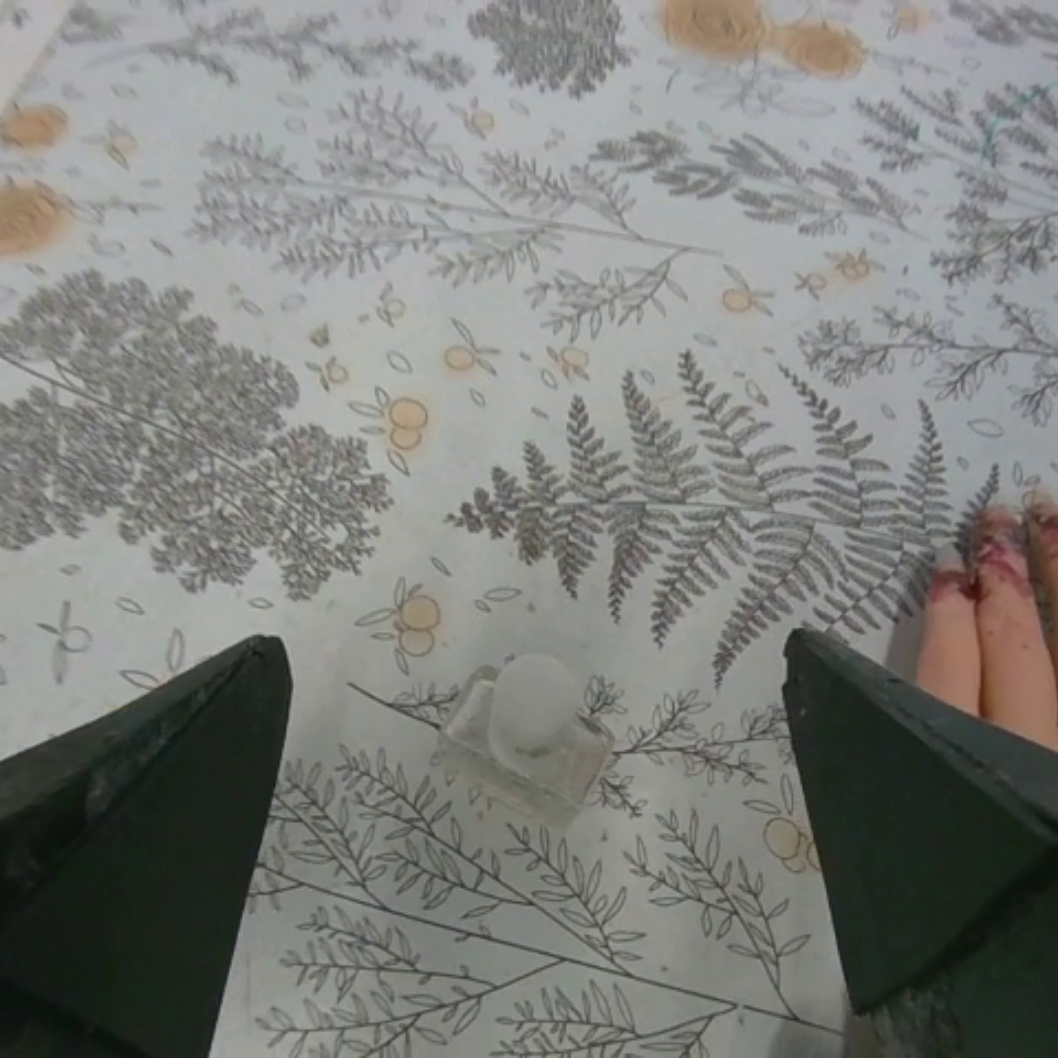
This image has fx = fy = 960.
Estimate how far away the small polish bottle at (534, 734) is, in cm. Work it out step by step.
Physical size ~ 3.8 cm
Edges: (464, 693), (598, 772)
Size in the image = sqrt((598 - 464)**2 + (772 - 693)**2) = 156 px
Depth = focal length * physical size / size in the image = 960 * 3.8 / 156 = 23.4 cm
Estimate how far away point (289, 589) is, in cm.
24.6
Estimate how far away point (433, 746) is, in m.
0.232
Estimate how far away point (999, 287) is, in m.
0.303
